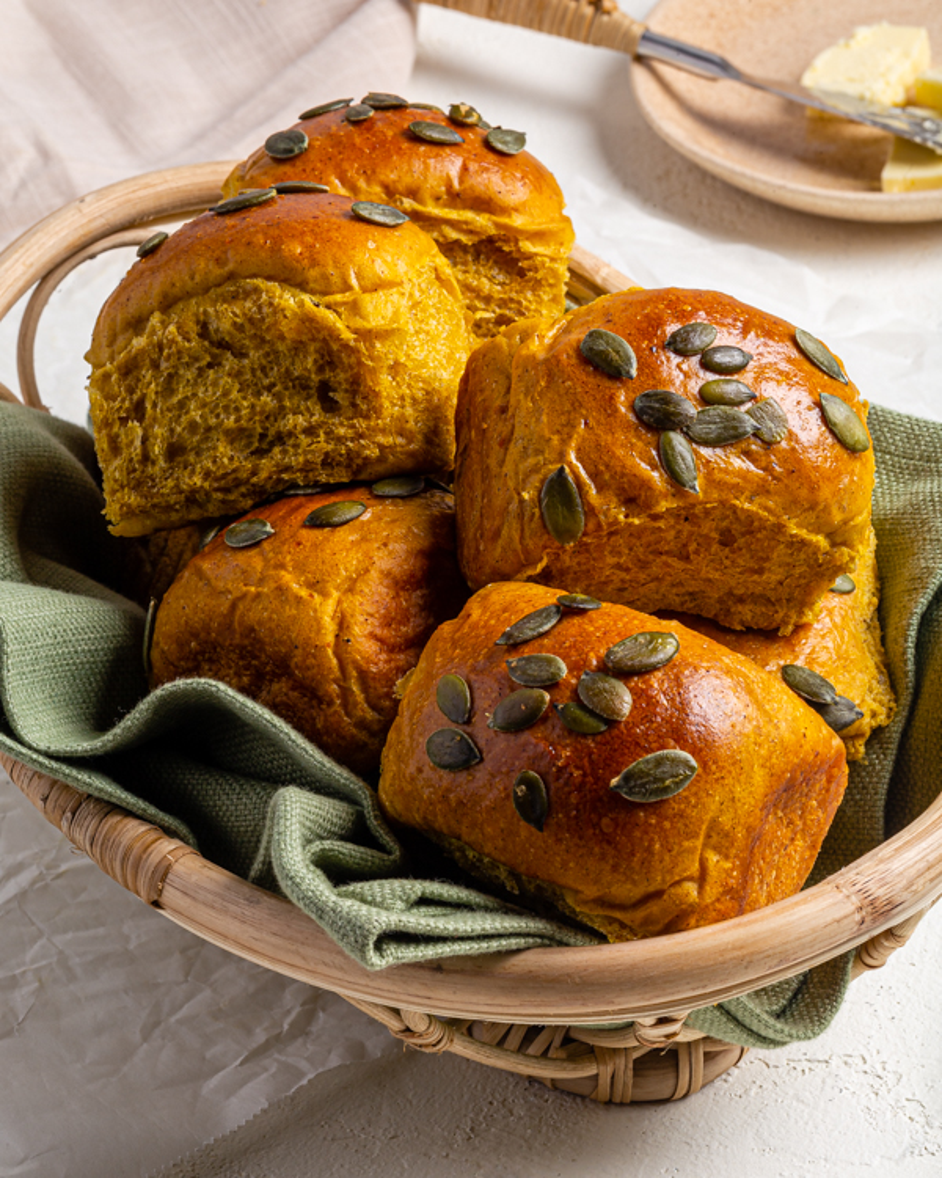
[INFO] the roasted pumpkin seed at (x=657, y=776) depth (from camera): 0.259 meters
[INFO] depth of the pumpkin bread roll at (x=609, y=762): 0.260 meters
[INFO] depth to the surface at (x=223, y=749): 0.300 meters
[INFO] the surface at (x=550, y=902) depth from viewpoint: 0.272 meters
